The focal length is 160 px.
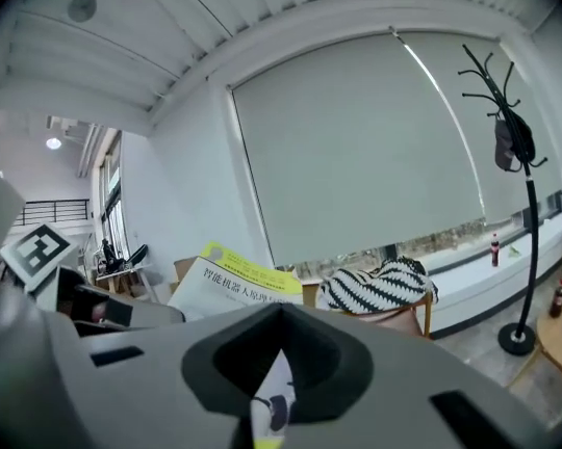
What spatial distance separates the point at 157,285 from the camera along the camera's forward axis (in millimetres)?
1381

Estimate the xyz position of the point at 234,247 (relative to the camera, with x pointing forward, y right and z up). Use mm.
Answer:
(1145, -349, -176)

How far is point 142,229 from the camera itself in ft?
5.55

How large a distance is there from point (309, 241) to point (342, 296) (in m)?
0.61

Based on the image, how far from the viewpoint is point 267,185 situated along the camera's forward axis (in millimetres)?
1234

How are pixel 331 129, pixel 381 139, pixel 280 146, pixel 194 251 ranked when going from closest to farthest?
1. pixel 381 139
2. pixel 331 129
3. pixel 280 146
4. pixel 194 251

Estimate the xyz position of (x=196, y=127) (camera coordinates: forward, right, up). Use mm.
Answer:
(1221, -786, 907)

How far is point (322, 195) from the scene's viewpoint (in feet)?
3.56

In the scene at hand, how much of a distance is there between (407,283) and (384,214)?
0.62 metres

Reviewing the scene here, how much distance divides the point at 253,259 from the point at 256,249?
7.7 centimetres

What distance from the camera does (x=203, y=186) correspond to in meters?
1.22

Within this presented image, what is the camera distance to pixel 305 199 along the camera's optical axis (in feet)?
3.71

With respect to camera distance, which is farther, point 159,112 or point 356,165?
point 159,112

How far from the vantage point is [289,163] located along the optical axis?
45.35 inches

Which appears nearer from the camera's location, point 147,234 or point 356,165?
point 356,165

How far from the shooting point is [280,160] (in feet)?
3.86

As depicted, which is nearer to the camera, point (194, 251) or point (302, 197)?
point (302, 197)

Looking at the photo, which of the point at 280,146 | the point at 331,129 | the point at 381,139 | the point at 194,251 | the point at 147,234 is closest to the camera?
the point at 381,139

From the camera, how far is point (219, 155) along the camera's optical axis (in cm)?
114.1

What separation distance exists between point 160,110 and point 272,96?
4.366 feet

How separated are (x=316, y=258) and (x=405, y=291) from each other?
727 mm

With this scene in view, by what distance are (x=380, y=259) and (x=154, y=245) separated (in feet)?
7.69

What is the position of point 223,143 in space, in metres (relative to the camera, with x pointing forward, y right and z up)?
(1.123, -0.456, 0.640)
